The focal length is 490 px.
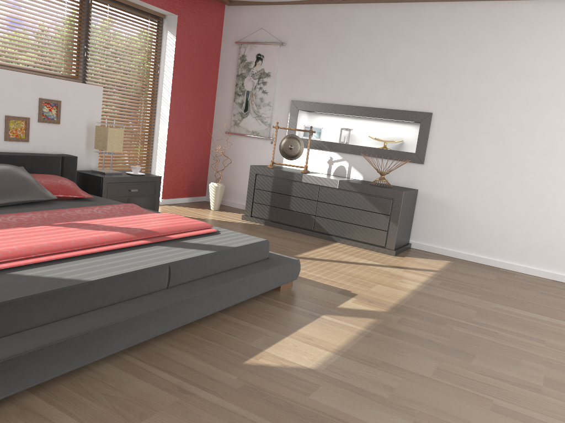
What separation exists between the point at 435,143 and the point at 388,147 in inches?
24.1

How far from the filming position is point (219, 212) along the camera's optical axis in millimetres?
5641

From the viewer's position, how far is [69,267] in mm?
2101

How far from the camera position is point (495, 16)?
4.48m

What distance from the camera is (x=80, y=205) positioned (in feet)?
11.3

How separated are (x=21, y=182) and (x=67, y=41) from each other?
1.91 m

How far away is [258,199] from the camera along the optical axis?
526 cm

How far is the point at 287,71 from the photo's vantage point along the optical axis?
560 cm

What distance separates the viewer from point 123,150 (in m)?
5.25

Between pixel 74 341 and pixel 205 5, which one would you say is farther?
pixel 205 5

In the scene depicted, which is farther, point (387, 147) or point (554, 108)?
point (387, 147)

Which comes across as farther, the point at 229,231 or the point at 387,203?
the point at 387,203

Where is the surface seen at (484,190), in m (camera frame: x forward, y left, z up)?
(4.64, -1.91, 0.20)

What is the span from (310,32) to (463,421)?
4.53 m

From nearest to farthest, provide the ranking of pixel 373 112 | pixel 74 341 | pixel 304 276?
pixel 74 341 < pixel 304 276 < pixel 373 112

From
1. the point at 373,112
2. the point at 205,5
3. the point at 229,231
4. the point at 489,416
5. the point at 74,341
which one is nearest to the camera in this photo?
the point at 74,341

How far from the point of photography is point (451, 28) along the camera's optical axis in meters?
4.68

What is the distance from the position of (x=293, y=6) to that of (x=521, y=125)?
276 centimetres

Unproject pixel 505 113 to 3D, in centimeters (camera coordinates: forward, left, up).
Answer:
(450, -205, 91)

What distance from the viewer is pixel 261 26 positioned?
225 inches

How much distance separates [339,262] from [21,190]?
239 centimetres

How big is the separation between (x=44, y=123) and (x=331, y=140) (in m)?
3.00

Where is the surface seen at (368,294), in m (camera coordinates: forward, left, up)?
(3.27, -0.57, -0.56)
